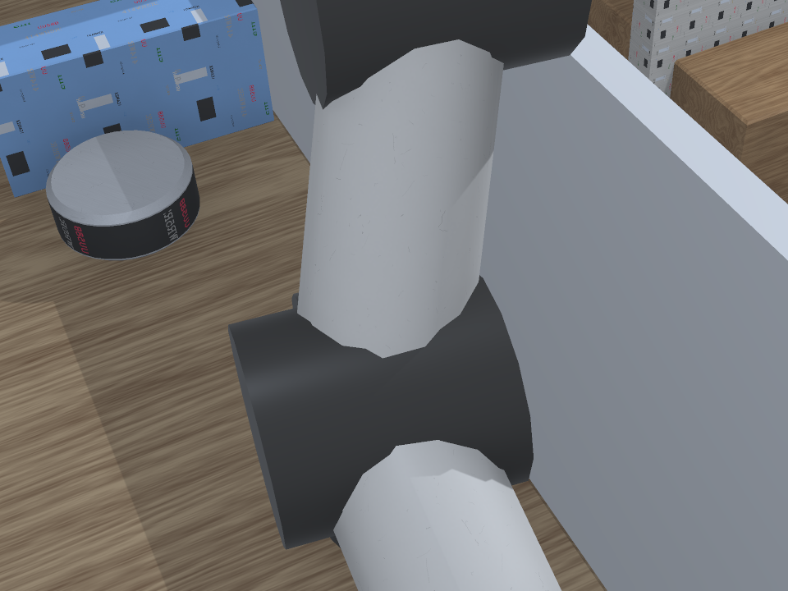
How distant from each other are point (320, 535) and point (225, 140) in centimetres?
51.2

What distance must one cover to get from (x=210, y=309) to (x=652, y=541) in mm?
272

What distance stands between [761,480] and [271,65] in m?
0.670

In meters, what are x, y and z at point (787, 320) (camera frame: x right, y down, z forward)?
(0.152, 0.010, 0.475)

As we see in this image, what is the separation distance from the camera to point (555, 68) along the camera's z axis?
0.582 m

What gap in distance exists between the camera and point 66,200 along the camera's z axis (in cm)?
69.6

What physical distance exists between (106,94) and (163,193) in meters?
0.084

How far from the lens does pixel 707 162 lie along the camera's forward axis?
0.504 meters

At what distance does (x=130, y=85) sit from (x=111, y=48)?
29 mm

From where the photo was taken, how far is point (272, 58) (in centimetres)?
106.9

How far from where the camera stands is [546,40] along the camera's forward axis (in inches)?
11.57

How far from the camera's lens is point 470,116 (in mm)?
292

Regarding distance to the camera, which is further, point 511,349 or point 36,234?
point 36,234

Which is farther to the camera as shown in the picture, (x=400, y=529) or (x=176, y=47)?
(x=176, y=47)

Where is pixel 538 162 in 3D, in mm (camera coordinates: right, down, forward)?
(75, -69, 636)

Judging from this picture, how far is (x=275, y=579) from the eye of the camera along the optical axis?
554 mm

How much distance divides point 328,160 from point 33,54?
1.555ft

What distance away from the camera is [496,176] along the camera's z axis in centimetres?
69.6

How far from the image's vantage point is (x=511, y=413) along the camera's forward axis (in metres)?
0.299

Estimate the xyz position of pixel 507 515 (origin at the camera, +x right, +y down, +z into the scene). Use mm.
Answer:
(27, 52, 294)

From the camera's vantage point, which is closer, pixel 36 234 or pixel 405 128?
pixel 405 128
